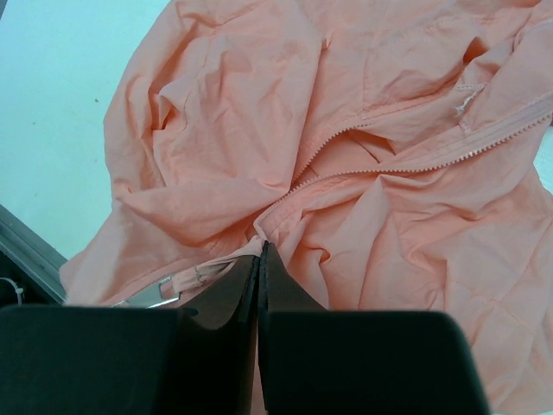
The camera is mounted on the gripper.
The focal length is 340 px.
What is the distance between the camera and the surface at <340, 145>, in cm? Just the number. 32.6
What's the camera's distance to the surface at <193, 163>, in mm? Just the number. 336
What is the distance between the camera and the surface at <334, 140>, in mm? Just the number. 326
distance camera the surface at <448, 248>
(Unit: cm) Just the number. 25.5
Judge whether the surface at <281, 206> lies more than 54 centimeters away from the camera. no
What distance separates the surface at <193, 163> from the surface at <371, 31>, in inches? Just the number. 8.2
